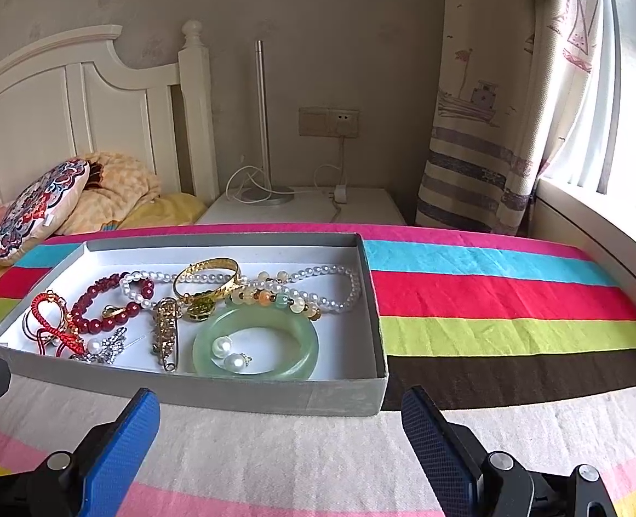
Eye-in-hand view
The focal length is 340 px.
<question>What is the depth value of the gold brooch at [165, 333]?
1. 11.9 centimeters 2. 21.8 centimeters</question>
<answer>2.</answer>
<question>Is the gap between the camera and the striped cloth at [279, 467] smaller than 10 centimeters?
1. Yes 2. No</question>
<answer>2.</answer>
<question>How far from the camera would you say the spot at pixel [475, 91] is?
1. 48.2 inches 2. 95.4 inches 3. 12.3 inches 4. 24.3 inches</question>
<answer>4.</answer>
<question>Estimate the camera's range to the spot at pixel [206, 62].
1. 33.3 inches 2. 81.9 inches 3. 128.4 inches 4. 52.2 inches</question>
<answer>1.</answer>
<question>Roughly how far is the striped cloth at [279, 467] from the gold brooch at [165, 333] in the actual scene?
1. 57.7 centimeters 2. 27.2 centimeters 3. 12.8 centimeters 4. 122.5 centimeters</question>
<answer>3.</answer>
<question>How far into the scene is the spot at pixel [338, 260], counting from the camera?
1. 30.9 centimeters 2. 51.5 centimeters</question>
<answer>1.</answer>
